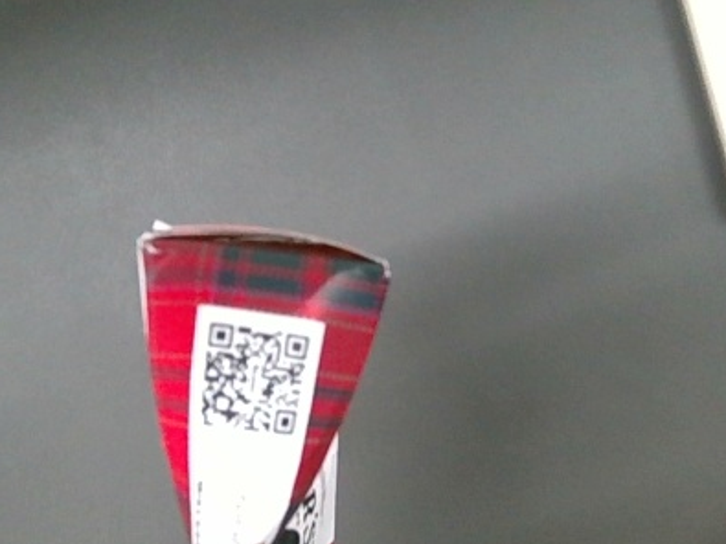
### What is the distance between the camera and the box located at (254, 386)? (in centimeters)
10.5 cm

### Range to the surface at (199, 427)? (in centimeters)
10.4 cm

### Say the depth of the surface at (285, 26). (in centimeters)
45.8 cm

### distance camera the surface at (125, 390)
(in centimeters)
46.9 cm

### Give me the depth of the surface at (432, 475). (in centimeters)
50.0 cm

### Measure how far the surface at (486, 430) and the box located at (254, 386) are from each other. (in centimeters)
42.0 cm

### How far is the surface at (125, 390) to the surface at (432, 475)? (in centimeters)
22.2 cm

